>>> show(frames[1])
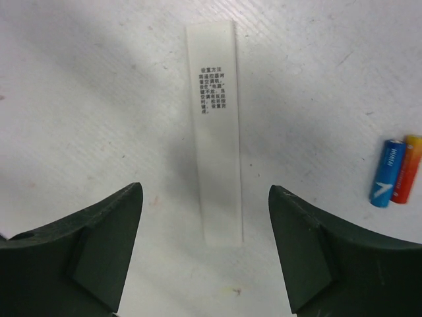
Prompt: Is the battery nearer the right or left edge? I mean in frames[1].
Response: right

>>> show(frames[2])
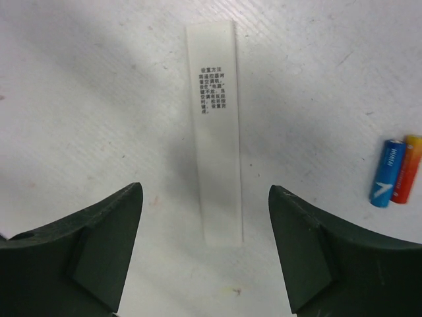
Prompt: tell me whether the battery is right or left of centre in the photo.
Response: right

